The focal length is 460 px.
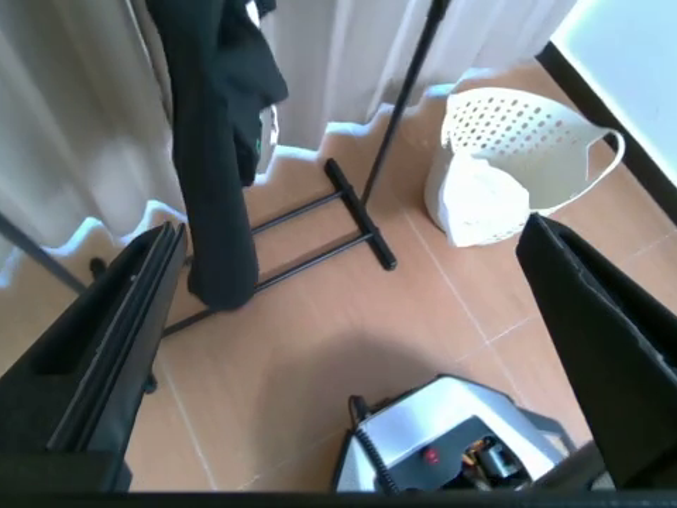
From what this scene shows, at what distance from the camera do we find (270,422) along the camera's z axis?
1.207 m

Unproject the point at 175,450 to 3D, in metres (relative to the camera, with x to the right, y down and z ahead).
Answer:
(-0.416, 0.502, 1.146)

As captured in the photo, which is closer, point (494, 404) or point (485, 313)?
point (494, 404)

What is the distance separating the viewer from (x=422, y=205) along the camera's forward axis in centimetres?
152.9

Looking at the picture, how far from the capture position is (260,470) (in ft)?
3.815

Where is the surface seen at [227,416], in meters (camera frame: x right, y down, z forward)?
(-0.293, 0.430, 1.195)

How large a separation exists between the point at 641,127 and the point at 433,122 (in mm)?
707

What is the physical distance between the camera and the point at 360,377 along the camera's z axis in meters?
1.283

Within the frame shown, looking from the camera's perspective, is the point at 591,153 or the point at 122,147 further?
the point at 591,153

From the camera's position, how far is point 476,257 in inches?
58.08

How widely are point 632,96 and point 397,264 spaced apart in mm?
1017

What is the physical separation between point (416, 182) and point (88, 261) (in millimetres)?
1060

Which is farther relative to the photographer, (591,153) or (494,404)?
(591,153)

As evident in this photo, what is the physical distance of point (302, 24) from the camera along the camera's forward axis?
0.993m

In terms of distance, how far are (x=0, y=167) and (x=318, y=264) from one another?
0.827 metres

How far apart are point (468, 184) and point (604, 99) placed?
0.894m

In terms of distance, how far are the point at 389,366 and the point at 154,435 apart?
65.5cm

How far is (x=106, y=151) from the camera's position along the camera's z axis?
1.002 m

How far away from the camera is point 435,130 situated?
1632 millimetres

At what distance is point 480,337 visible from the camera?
1.379 metres

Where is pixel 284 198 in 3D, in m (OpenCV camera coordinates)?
(-0.176, -0.182, 1.470)
